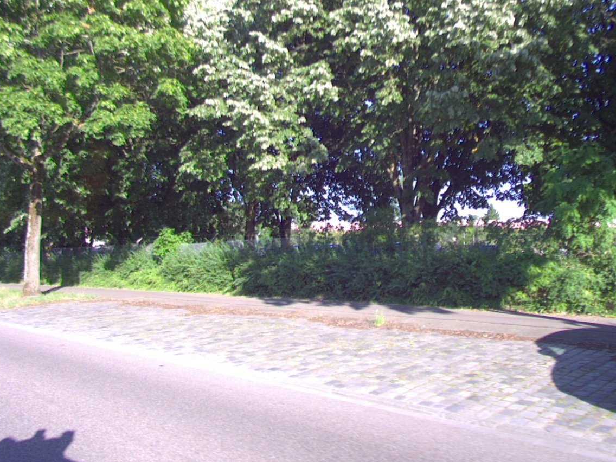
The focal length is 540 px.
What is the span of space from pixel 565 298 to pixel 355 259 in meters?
5.92

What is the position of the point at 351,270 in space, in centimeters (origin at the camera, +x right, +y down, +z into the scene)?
(122, 107, 1513)

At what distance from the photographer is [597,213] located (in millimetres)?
11904

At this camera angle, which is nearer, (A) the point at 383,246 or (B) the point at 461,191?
(A) the point at 383,246

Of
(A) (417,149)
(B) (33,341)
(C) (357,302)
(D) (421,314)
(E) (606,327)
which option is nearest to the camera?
(E) (606,327)

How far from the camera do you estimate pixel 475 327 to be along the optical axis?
1040 cm

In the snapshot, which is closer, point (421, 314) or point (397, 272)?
point (421, 314)

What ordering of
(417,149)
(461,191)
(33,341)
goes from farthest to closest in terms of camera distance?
(461,191) > (417,149) > (33,341)

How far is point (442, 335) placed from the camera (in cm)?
1001

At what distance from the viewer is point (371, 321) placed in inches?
474

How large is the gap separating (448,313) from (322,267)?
462 centimetres

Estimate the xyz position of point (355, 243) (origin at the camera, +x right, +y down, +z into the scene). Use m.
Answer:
(1.48, 0.38, 16.54)

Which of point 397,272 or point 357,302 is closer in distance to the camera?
point 397,272

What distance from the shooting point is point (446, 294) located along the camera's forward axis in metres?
13.4

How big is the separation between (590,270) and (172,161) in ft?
60.3

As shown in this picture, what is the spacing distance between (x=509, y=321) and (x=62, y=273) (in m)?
24.0

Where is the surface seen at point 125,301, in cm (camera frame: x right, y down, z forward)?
(-660, 247, 1987)

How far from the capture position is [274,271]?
17.7m

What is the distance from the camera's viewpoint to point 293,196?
68.3 ft

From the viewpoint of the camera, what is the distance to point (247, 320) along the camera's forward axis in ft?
44.2

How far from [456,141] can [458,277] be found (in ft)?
25.7

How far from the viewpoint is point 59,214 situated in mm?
25028

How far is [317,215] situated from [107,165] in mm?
13649
